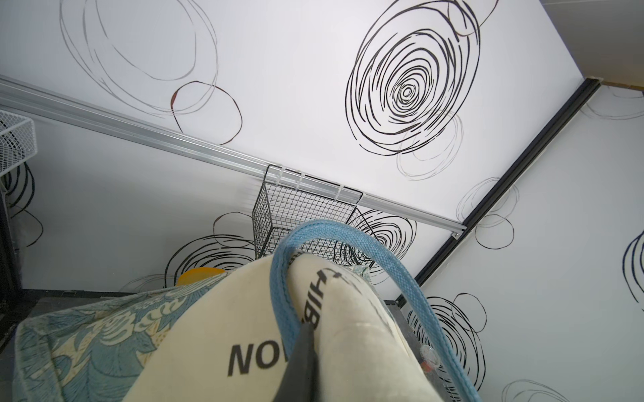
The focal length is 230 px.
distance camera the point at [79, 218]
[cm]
47
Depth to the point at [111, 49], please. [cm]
34
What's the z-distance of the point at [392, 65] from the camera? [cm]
47
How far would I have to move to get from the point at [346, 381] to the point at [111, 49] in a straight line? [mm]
506
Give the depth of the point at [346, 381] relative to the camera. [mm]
62
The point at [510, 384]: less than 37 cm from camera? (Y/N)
N
